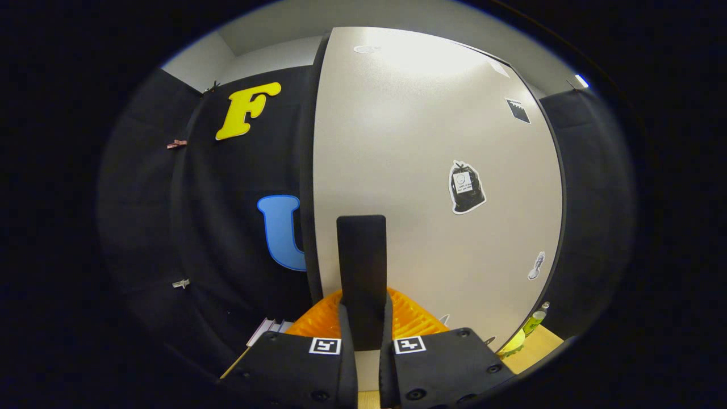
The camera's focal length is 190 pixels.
1. Please report how much more distance separates the camera from pixel (268, 192) than from the dark upright door handle at (362, 267).
Options: 37 inches | 8 inches | 17 inches
17 inches
2. Please estimate how far the black bag-shaped sticker at (467, 187) lies from the dark upright door handle at (362, 267).
Options: 5 inches | 2 inches
5 inches
3. Give the depth of the black bag-shaped sticker at (467, 187) relative to the camera.
Options: 6 inches | 13 inches | 28 inches | 3 inches
6 inches
4. Please determine how far apart pixel (252, 138) and pixel (416, 121) are.
Options: 45 inches | 25 inches
25 inches
5. How far is pixel (391, 209) from where the picture was taken?
Options: 13 inches | 6 inches
6 inches
6. What distance separates pixel (394, 108) from the camera?
Options: 1 inch | 2 inches | 4 inches | 6 inches
6 inches
7. Find the distance between pixel (254, 197) and the camera.
Options: 10 inches | 22 inches | 47 inches | 100 inches
22 inches
8. Measured from the camera, is pixel (252, 138) farther than pixel (423, 134)?
Options: Yes | No
Yes
